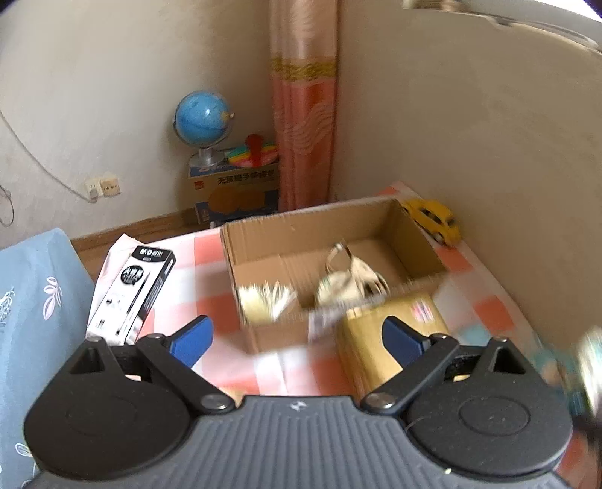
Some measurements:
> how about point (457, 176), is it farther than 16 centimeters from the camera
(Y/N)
Y
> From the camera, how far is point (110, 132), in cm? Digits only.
88.2
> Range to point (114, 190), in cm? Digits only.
105.0
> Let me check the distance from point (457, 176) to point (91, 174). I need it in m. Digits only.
1.317
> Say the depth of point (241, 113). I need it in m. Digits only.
1.037
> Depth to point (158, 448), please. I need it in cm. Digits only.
4.1
